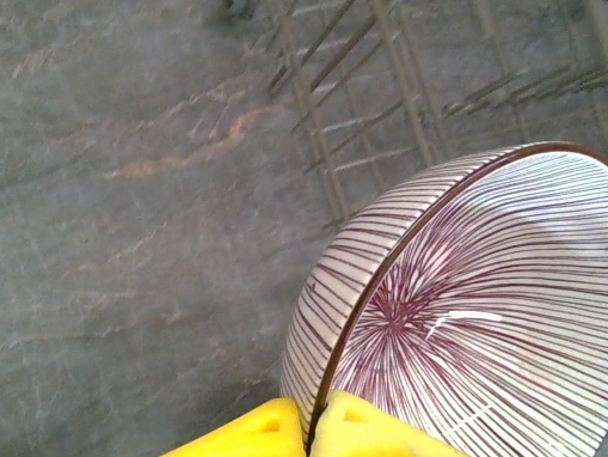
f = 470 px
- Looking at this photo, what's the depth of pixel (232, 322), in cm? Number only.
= 32.1
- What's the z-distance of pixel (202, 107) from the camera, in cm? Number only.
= 34.4
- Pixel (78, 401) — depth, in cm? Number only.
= 27.6
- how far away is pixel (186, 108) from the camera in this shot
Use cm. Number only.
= 34.0
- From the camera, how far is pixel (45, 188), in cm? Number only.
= 29.4
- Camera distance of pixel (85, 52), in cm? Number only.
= 32.0
